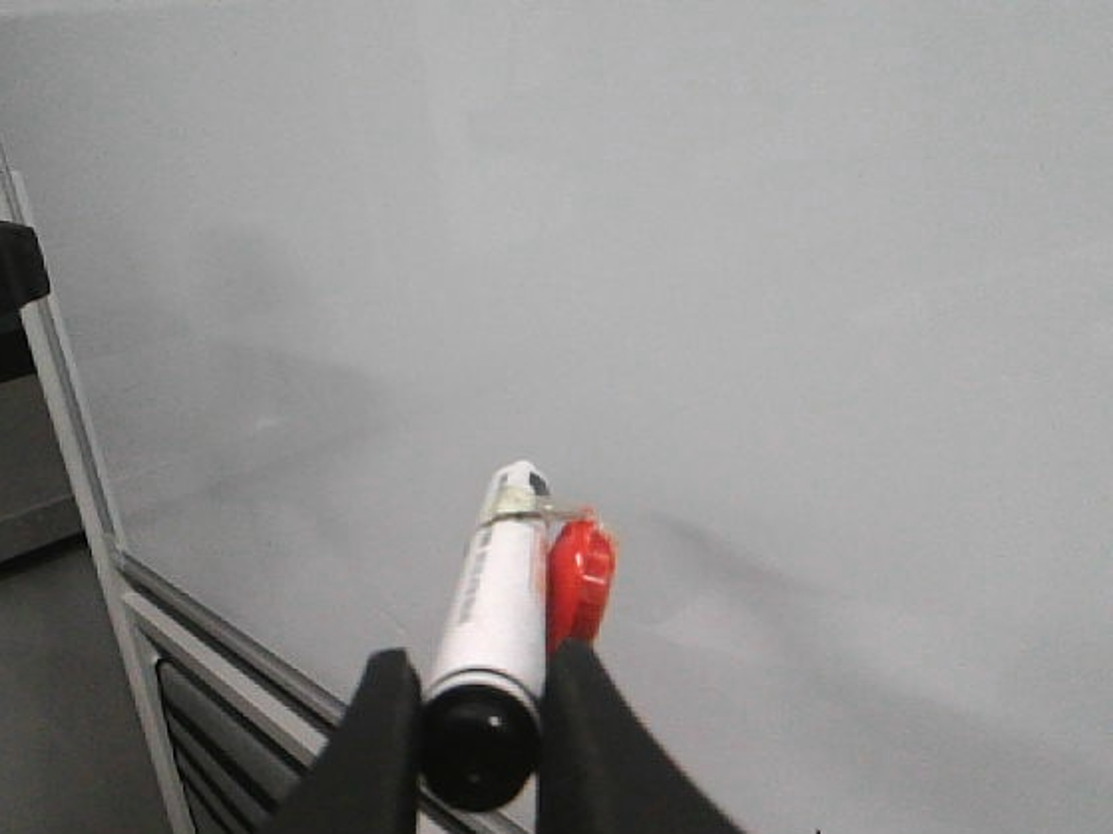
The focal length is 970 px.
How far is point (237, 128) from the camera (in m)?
0.445
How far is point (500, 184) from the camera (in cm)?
32.3
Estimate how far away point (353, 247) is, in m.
0.402
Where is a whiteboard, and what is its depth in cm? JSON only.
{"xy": [761, 267], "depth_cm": 25.8}
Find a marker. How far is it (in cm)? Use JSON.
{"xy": [482, 691], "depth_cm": 10.1}
